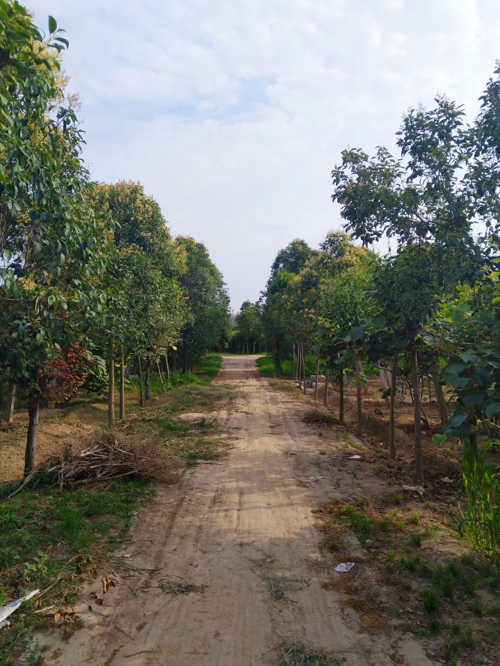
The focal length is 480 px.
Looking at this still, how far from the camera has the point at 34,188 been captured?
5271 mm

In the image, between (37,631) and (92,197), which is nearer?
(37,631)

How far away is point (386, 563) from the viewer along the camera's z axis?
5403mm

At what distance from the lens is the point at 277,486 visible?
8417 mm

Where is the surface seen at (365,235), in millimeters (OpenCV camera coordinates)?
(2209, -1870, 9069)

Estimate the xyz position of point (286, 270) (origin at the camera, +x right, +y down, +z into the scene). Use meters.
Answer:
(3.13, -5.45, 41.13)

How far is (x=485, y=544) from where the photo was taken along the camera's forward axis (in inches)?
216

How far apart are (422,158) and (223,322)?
25734mm

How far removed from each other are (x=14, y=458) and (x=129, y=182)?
11291 mm

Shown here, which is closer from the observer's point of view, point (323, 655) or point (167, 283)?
point (323, 655)

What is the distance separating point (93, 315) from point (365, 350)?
192 inches

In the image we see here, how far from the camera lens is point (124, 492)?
7827mm

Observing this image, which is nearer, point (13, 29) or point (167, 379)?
point (13, 29)

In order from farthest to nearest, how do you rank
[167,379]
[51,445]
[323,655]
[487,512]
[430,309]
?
[167,379]
[51,445]
[430,309]
[487,512]
[323,655]

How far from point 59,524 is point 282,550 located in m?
2.98

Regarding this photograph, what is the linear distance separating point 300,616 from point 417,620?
3.50ft

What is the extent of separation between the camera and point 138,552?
19.2 feet

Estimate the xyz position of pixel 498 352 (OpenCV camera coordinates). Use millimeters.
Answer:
(2375, 182, 4510)

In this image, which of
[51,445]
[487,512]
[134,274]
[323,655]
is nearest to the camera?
[323,655]

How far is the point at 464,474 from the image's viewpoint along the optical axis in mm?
6019

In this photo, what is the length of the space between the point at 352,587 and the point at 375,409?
13267 millimetres

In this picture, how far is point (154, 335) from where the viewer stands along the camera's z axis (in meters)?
16.8

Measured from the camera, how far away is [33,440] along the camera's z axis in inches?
343
